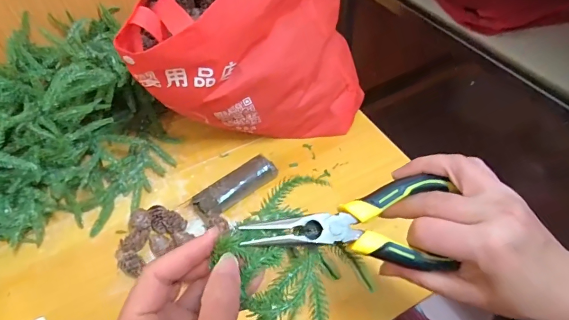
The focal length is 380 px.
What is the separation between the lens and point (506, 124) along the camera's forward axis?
0.646 meters

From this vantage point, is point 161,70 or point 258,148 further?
point 258,148

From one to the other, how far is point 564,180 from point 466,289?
0.505 metres

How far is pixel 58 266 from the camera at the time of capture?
43.8cm

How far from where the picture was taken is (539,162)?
2.050 ft

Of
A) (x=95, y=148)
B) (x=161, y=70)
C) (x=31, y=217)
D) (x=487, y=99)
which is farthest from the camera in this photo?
(x=487, y=99)

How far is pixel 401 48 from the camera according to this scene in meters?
0.810

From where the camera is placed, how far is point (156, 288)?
20.1cm

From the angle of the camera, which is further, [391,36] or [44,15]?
[391,36]

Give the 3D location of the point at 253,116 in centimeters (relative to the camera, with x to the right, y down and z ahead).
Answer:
(-4.0, -5.6, 48.8)

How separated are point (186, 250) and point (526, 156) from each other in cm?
64.3

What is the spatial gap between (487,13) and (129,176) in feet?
2.064

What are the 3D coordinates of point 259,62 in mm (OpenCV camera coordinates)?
(-30, -119, 457)

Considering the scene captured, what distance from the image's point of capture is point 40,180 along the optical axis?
0.459 meters

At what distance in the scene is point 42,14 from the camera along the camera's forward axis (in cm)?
58.2

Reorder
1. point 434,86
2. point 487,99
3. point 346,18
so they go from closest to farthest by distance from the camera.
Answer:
point 487,99 → point 434,86 → point 346,18

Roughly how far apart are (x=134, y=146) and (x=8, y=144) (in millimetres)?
149

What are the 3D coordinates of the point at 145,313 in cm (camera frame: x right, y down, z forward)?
(-7.3, 8.0, 19.6)

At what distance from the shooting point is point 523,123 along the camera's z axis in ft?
2.000

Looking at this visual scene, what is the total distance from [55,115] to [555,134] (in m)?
0.700

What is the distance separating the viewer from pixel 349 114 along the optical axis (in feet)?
1.841

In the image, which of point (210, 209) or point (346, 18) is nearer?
point (210, 209)

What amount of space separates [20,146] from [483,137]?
2.477 feet
